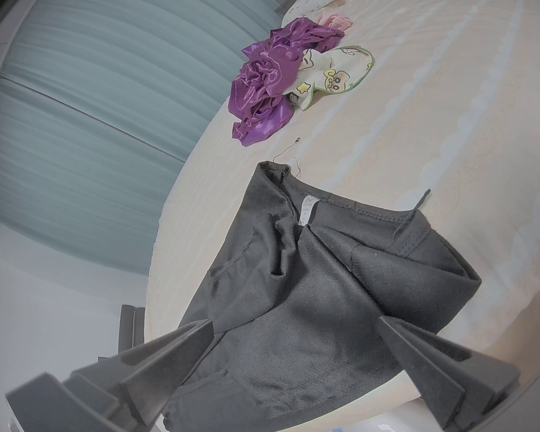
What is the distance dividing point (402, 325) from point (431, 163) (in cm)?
11.2

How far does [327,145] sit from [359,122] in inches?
1.69

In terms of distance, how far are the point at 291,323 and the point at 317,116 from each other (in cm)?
24.8

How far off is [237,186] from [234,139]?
0.695 ft

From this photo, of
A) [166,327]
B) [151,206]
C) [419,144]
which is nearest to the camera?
[419,144]

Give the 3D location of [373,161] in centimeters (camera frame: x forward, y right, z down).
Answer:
(13.7, 8.8, -4.9)

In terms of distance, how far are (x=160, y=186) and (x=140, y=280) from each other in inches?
52.08

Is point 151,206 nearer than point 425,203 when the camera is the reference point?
No

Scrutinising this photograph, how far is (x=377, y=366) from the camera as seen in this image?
0.07 m

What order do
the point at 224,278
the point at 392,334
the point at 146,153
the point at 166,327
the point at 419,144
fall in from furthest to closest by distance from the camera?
the point at 146,153 > the point at 166,327 > the point at 224,278 > the point at 419,144 > the point at 392,334

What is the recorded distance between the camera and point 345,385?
0.251 feet

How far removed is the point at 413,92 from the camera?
0.13 m

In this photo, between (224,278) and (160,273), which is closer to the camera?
(224,278)

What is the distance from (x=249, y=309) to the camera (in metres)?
0.16

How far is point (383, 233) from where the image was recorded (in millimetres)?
104

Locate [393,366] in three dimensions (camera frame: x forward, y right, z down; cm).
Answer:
(6.6, 6.8, 8.5)

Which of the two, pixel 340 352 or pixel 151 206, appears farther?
pixel 151 206

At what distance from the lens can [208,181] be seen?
0.50 metres

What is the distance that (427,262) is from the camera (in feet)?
0.25

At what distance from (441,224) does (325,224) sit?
0.09 meters

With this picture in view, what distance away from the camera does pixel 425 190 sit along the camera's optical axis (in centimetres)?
9.6

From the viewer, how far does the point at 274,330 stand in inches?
5.22

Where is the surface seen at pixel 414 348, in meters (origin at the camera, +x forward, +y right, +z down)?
(0.045, 0.055, 0.051)
